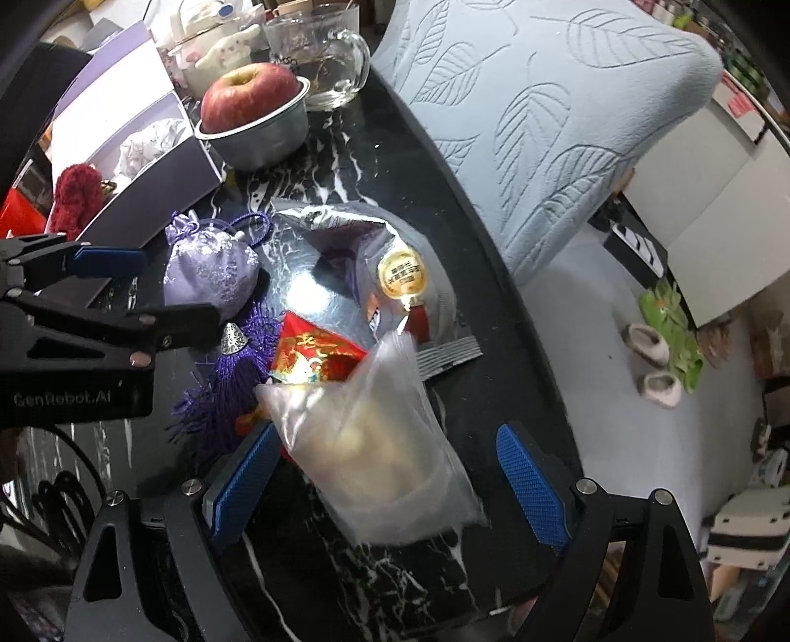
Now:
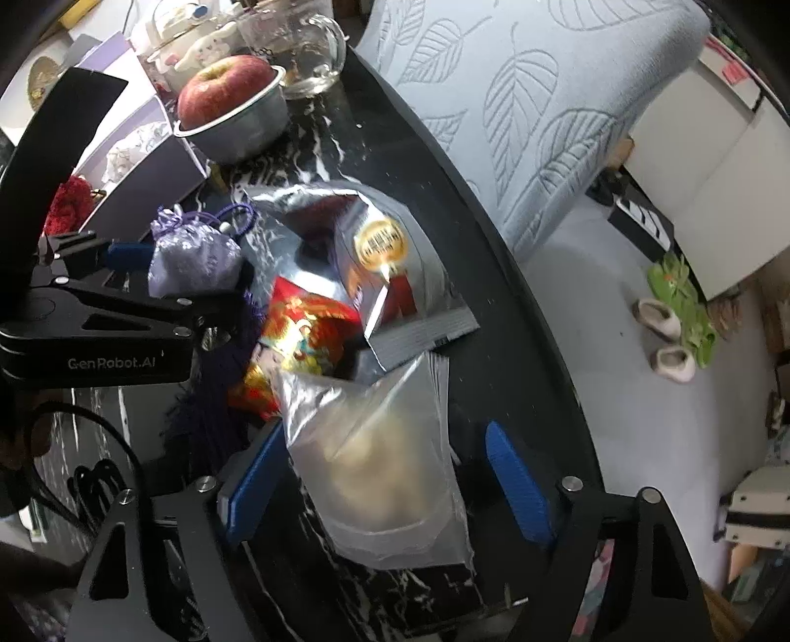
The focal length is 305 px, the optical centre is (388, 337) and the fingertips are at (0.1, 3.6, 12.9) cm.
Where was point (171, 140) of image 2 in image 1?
[191, 141]
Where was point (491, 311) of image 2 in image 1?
[494, 337]
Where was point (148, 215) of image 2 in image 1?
[160, 214]
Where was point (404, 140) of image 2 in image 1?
[419, 164]
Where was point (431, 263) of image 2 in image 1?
[445, 295]
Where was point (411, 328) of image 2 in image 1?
[423, 354]
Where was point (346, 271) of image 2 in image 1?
[365, 295]
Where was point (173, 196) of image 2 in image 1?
[186, 198]
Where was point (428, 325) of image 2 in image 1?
[438, 352]
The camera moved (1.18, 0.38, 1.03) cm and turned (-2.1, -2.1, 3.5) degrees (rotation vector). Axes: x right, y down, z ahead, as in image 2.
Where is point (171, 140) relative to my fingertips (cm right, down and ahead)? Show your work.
Same point in image 1: (191, 141)
Lens distortion: too large to triangulate
Estimated depth ≈ 14.9 cm
Right of the camera ≈ -16.5 cm
Down from the camera ≈ -14.9 cm
Offset = (right, down, depth) − fingertips = (-16.5, -14.9, 14.9) − (0.1, 3.6, 12.9) = (-16.6, -18.5, 2.0) cm
Between the fingers? no
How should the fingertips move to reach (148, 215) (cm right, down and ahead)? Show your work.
Same point in image 1: (160, 214)
Lens distortion: too large to triangulate
Estimated depth ≈ 18.0 cm
Right of the camera ≈ -20.1 cm
Down from the camera ≈ -10.2 cm
Offset = (right, down, depth) − fingertips = (-20.1, -10.2, 18.0) − (0.1, 3.6, 12.9) = (-20.2, -13.8, 5.1) cm
Between the fingers? no
